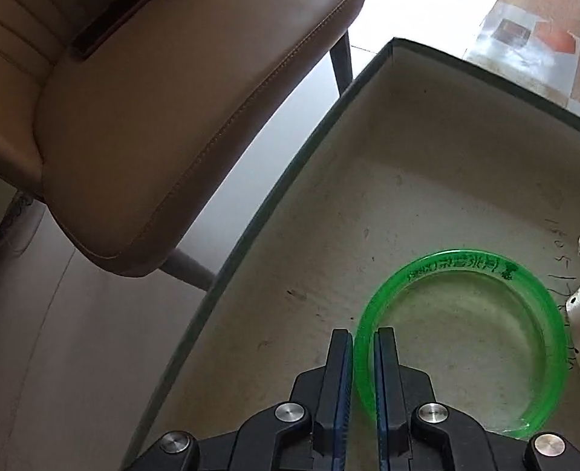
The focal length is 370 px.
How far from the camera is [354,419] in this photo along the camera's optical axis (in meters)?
0.123

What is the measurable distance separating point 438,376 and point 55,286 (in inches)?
41.95

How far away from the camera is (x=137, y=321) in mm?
808

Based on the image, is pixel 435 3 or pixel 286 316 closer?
pixel 286 316

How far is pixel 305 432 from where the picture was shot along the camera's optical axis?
75mm

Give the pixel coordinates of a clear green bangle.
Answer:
(513, 297)

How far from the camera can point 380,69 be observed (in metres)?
0.141

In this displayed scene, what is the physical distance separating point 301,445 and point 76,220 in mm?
377

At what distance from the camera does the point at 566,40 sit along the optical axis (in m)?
0.166

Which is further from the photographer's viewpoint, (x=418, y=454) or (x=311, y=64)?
(x=311, y=64)

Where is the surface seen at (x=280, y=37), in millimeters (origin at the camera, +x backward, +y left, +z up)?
(-382, 20, 223)

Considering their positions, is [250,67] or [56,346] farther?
[56,346]

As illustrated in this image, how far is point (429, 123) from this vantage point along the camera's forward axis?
0.154 meters

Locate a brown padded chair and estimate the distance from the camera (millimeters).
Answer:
[120, 85], 407 millimeters

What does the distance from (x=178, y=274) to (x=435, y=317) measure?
402 mm

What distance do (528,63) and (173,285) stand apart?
31.12 inches

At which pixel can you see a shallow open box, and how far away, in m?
(392, 170), 0.154 m

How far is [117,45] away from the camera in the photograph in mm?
445

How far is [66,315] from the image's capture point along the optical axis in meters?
0.862

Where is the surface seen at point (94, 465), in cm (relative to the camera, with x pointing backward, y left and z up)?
(-72.5, 53.4, -56.4)
